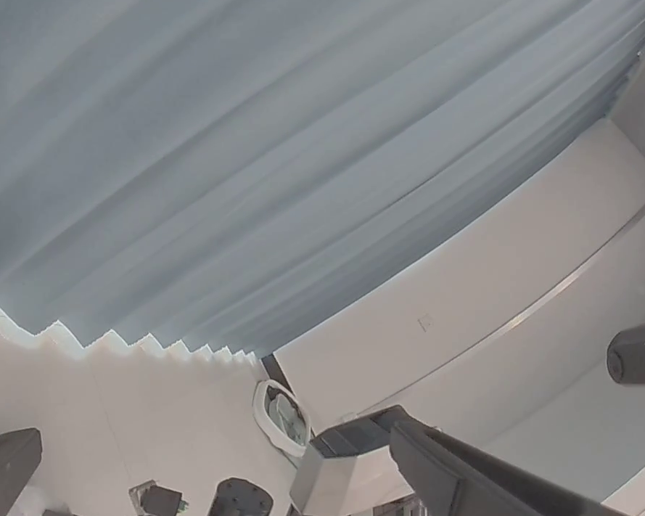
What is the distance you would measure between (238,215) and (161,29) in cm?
45.7

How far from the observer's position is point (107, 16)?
0.913 ft

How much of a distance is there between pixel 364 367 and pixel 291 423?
552 millimetres

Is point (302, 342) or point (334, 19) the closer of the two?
point (334, 19)

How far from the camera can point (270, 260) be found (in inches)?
43.48

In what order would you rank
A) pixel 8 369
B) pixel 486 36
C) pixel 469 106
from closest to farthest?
pixel 8 369
pixel 486 36
pixel 469 106

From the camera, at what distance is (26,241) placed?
46.5 centimetres

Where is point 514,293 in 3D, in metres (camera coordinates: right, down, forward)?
(1.100, 0.199, 2.117)

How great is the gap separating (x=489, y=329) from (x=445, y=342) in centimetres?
25.8

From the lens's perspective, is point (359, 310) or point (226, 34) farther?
point (359, 310)

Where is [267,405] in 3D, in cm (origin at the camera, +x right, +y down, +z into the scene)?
(-26.2, 77.6, 189.7)

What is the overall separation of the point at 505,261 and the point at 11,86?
2.342m

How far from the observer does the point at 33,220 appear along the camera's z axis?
46.0 cm

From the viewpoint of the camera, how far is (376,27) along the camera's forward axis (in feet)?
1.927

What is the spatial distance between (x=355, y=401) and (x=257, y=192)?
174.6cm

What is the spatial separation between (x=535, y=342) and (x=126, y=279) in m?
2.107

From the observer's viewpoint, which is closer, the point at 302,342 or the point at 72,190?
the point at 72,190

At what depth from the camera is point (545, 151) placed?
6.166 feet

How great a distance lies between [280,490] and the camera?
1.534 metres

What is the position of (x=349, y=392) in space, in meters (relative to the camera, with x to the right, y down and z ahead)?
(0.182, 0.792, 2.218)

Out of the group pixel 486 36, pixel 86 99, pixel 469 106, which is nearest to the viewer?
pixel 86 99

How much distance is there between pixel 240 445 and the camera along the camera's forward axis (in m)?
1.443

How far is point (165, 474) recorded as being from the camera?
2.964 ft
